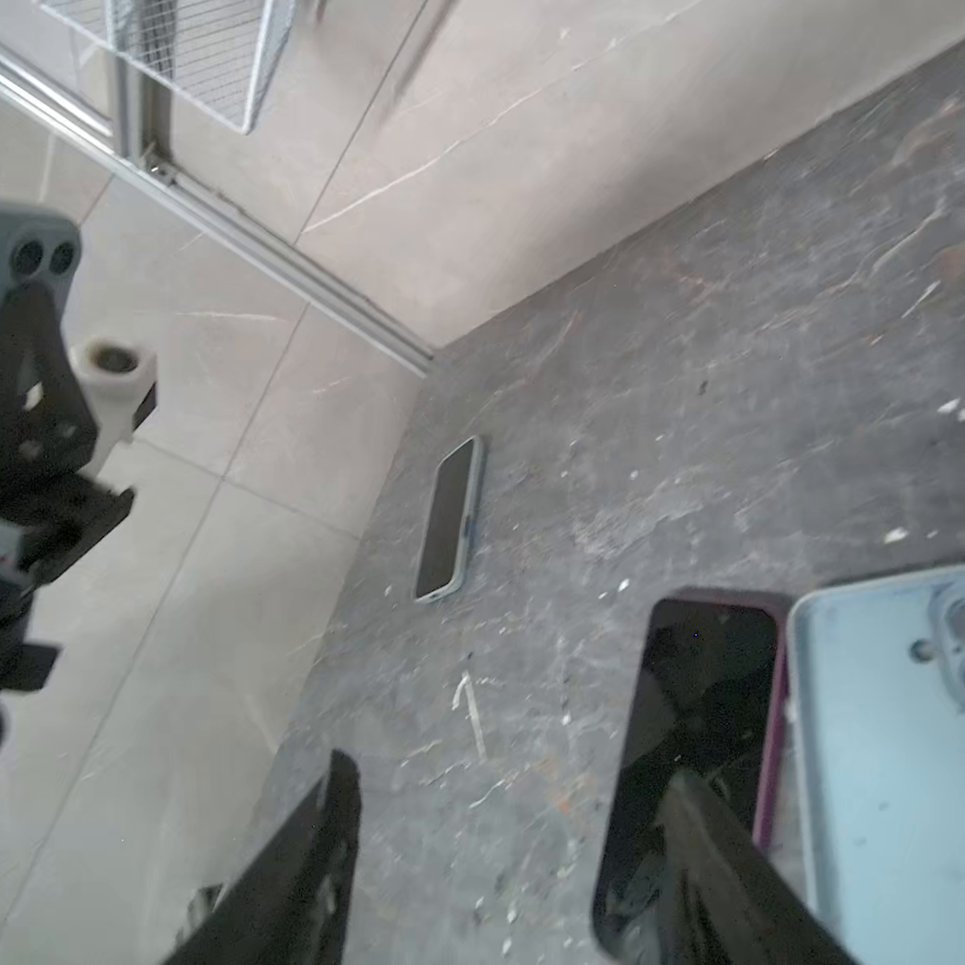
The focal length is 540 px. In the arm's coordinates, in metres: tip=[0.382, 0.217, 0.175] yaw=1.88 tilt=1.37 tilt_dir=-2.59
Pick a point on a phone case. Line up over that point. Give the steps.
Phone case: pixel (949, 822)
Spot straight below the gripper: (886, 908)
Offset right in the image ≈ 0.028 m
Offset up in the image ≈ 0.017 m
Image right, in the arm's axes = (cos(yaw), sin(yaw)) = (cos(1.88), sin(1.88)) = (-0.304, 0.953)
Image up, in the arm's axes = (-sin(yaw), cos(yaw)) = (-0.953, -0.304)
Move = offset right × image right + offset up × image up = 0.028 × (-0.304, 0.953) + 0.017 × (-0.953, -0.304) = (-0.025, 0.022) m
Target = tip + move = (0.382, 0.217) + (-0.025, 0.022) = (0.357, 0.239) m
Distance to move = √((-0.025)² + 0.022²) = 0.033 m
Lined up before moving (within 0.02 m)? 0.033 ≥ 0.02, so no
